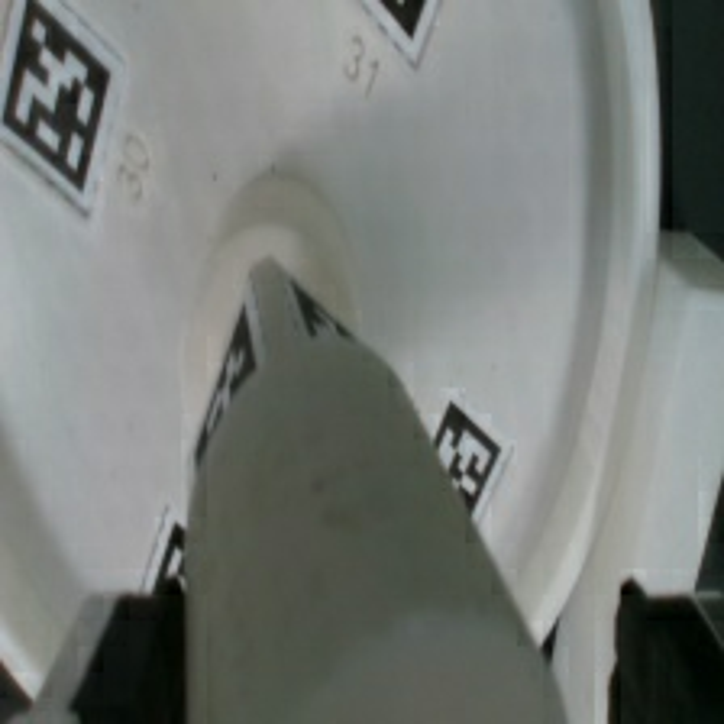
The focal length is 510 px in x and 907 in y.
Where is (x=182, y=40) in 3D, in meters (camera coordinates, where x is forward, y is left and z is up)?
(0.127, 0.046, 0.044)

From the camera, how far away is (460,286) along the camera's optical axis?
14.8 centimetres

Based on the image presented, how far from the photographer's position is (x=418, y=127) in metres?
0.14

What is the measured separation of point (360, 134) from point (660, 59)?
84mm

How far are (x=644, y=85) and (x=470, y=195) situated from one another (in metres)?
0.04

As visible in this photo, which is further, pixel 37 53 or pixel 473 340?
pixel 473 340

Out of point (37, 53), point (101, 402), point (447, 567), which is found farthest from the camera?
point (101, 402)

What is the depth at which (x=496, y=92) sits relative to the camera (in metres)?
0.14

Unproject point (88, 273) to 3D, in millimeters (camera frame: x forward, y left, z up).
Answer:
(139, 75, 13)

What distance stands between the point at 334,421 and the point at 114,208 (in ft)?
0.31

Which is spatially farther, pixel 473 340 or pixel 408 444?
pixel 473 340

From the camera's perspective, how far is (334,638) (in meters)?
0.05

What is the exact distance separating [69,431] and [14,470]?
19mm

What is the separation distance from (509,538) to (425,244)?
6.6cm

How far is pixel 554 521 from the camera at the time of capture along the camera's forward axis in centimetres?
16.4

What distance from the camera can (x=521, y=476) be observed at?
165 millimetres

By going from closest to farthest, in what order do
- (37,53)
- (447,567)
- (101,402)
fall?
(447,567)
(37,53)
(101,402)

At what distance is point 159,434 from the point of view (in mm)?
152

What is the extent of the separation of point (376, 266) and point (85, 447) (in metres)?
0.09

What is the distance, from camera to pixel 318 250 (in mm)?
140

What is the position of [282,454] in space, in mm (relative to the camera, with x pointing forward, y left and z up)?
(62, 10, -7)

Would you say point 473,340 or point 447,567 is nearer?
point 447,567

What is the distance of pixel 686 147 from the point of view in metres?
0.15
